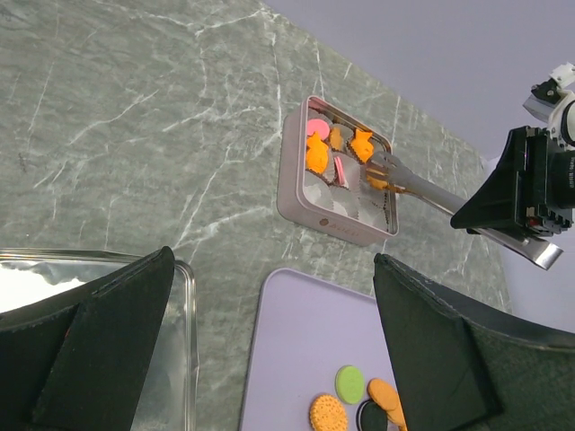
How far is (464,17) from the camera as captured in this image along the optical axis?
2.022 ft

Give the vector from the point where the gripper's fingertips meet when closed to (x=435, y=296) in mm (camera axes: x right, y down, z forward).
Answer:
(47, 4, -54)

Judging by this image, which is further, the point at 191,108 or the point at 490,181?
the point at 191,108

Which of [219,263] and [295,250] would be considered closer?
[219,263]

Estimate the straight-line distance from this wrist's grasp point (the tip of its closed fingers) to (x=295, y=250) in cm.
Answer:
32.5

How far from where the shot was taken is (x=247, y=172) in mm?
469

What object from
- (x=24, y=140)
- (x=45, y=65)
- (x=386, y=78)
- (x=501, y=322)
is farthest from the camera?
(x=386, y=78)

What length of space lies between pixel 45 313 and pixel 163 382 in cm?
28.8

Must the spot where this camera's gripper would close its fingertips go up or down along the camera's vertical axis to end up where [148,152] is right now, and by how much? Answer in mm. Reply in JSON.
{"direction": "up", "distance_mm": 92}

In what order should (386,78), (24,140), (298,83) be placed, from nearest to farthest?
(24,140) → (298,83) → (386,78)

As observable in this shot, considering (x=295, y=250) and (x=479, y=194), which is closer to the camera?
(x=479, y=194)

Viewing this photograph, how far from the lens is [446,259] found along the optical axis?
68.0 centimetres

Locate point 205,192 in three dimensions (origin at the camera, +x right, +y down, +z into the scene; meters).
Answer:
(-0.097, -0.030, 0.423)

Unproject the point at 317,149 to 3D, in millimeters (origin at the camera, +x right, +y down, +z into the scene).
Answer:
(45, -99, 510)

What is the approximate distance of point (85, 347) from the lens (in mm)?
86

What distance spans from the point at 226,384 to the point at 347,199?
0.972 feet

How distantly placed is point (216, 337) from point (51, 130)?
26.8cm

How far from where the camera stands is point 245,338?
0.39m

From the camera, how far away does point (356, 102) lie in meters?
0.68

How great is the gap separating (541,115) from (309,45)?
0.42m

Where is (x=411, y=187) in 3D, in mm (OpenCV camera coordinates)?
(167, -41, 469)

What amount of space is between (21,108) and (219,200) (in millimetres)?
216

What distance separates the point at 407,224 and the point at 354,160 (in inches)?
6.86

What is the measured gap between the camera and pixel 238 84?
512 millimetres

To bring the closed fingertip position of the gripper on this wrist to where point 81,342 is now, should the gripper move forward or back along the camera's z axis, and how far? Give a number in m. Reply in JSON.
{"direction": "back", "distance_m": 0.065}

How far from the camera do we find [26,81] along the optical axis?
0.35 m

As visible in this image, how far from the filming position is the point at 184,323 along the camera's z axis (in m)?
0.36
